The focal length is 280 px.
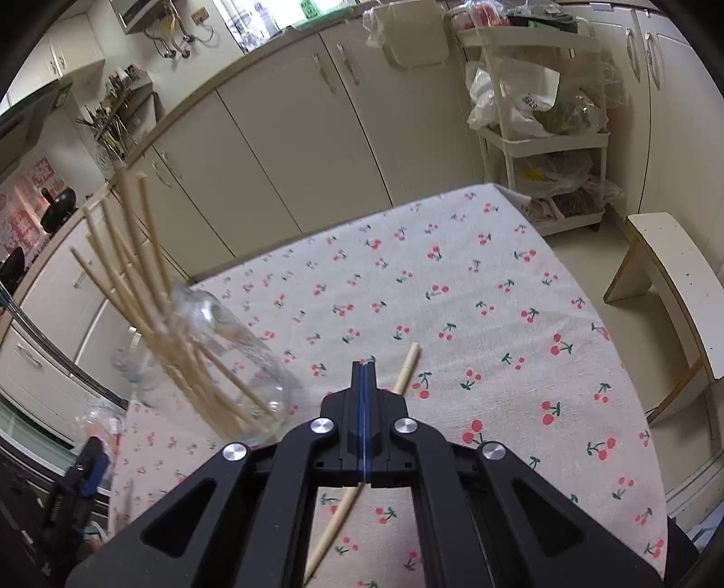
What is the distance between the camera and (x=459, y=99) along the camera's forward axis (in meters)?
0.61

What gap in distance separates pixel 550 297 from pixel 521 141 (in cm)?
54.3

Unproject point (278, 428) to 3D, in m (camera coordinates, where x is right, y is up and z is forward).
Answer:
(-0.062, -0.092, 0.183)

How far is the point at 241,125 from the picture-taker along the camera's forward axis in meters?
0.72

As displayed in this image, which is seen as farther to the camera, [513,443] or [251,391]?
[251,391]

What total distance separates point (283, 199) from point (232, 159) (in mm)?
252

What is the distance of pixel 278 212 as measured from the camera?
1.01m

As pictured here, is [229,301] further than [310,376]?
Yes

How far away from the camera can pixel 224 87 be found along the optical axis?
1.971 feet

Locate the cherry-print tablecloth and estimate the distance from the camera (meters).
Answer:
[497, 326], 0.172 meters

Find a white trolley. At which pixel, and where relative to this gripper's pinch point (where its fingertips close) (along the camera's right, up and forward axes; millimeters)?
(558, 144), offset (477, 426, 345)

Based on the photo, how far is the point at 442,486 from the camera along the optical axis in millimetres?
52

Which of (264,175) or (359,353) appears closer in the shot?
(359,353)

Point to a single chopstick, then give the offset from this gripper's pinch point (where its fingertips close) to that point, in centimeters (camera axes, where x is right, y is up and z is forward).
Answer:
(407, 369), offset (2.8, -0.7, 5.1)

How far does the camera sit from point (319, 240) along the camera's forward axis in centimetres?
31.7

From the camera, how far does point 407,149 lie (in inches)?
30.88

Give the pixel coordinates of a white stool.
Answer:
(669, 281)

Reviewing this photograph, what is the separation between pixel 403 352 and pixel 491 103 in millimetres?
609

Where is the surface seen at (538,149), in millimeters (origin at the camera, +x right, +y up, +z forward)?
(418, 369, 496)

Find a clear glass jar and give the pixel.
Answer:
(217,362)

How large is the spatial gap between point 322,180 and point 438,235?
0.77 metres

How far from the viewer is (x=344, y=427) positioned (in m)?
0.08
